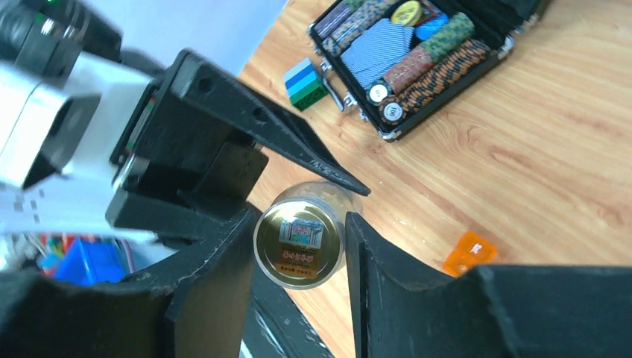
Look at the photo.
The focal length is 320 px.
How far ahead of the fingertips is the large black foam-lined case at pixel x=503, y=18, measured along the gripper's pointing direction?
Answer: 34.3 centimetres.
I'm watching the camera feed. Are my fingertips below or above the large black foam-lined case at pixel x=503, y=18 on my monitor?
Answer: Below.
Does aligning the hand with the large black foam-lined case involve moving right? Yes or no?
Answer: Yes.
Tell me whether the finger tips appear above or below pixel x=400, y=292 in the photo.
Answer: Above.
